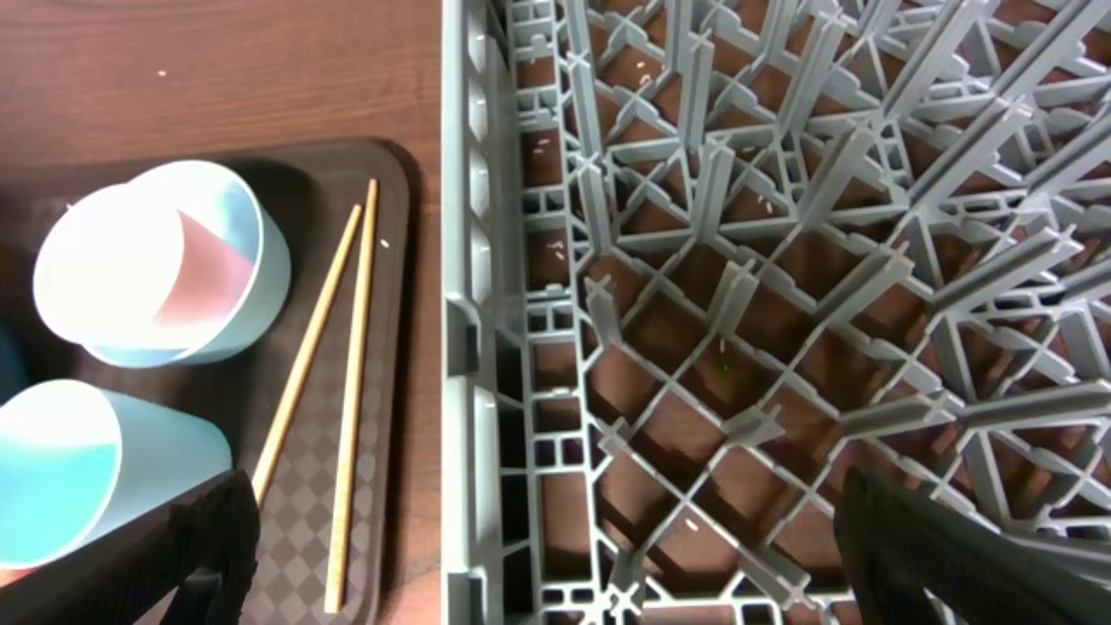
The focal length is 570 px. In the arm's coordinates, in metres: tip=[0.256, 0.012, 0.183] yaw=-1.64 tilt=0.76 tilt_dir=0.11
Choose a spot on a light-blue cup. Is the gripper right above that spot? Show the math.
Light-blue cup: pixel (78, 440)
Where the gripper would land: (619, 504)
Offset right in the image: about -0.262 m
Offset up in the image: about 0.028 m
Image right, in the arm's axes = (cos(yaw), sin(yaw)) = (cos(-1.64), sin(-1.64)) = (-0.069, -0.998)
Image up, in the arm's axes = (-sin(yaw), cos(yaw)) = (0.998, -0.069)
Move = offset right * image right + offset up * image up = -0.262 * (-0.069, -0.998) + 0.028 * (0.998, -0.069) = (0.046, 0.260) m
Goal = tip + move = (0.256, 0.012) + (0.046, 0.260) = (0.302, 0.272) m
Distance to move = sqrt(0.046^2 + 0.260^2) = 0.264 m
Lined up (within 0.02 m)? 0.264 >= 0.02, so no
